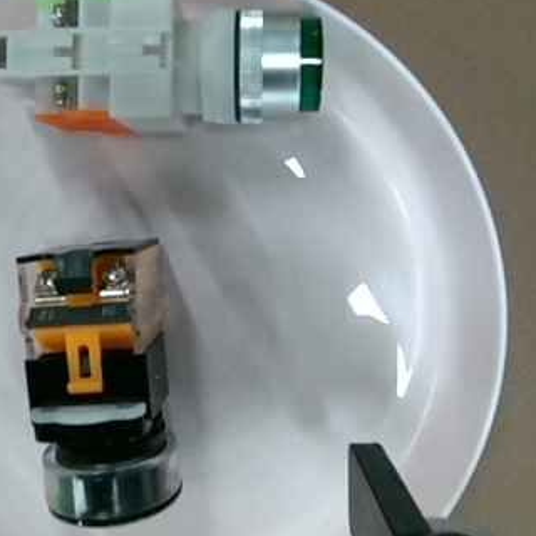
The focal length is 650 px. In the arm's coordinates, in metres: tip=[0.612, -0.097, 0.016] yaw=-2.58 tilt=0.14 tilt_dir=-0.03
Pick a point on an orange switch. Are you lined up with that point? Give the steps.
Orange switch: at (91, 367)
Going straight down, the gripper lands at: (157, 456)
Gap right in the picture ~ -0.013 m
Gap up in the picture ~ 0.026 m
Picture right, in the arm's axes = (cos(yaw), sin(yaw)) = (cos(-2.58), sin(-2.58)) = (-0.846, -0.533)
Picture up, in the arm's axes = (-sin(yaw), cos(yaw)) = (0.533, -0.846)
Move = gap right * picture right + gap up * picture up = -0.013 * (-0.846, -0.533) + 0.026 * (0.533, -0.846) = (0.025, -0.015) m
Goal = tip + move = (0.612, -0.097) + (0.025, -0.015) = (0.637, -0.112) m
Distance to move = sqrt(0.025**2 + (-0.015)**2) = 0.029 m
Lined up (within 0.02 m)? 0.029 >= 0.02, so no
